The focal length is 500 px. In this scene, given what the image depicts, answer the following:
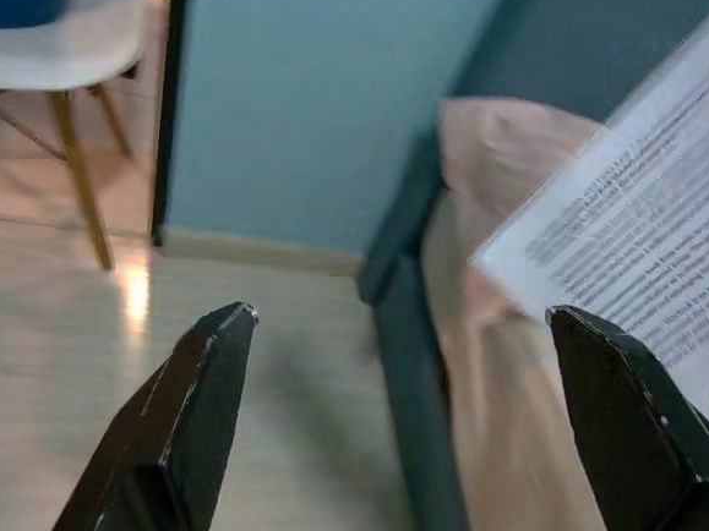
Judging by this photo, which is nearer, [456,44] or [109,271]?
[456,44]

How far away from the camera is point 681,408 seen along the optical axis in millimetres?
74

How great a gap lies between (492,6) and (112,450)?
3.011 feet

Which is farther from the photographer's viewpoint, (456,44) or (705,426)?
(456,44)

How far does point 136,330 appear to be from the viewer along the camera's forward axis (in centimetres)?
99.7

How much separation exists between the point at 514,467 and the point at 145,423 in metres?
0.556

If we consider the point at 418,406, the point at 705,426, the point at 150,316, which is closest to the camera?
the point at 705,426

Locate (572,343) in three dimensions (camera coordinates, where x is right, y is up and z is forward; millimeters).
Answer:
(45, -16, 100)

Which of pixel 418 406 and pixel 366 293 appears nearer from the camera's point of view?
pixel 418 406

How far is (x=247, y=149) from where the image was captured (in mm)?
963

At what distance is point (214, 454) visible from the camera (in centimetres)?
8.6

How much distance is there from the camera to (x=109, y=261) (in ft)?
3.587

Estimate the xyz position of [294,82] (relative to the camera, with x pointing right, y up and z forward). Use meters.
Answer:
(-0.106, 0.324, 0.879)

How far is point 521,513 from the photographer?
1.732ft

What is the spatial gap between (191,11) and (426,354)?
664mm

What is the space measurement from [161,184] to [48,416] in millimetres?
457

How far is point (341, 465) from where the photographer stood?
89.9cm

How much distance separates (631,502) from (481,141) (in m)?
0.664

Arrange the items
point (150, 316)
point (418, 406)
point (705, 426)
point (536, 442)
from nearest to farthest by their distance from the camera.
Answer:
point (705, 426)
point (536, 442)
point (418, 406)
point (150, 316)

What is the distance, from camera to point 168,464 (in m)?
0.069

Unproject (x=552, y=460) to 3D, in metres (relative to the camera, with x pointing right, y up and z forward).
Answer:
(0.204, -0.201, 0.506)

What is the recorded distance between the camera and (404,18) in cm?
83.0

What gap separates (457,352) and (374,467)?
360 mm
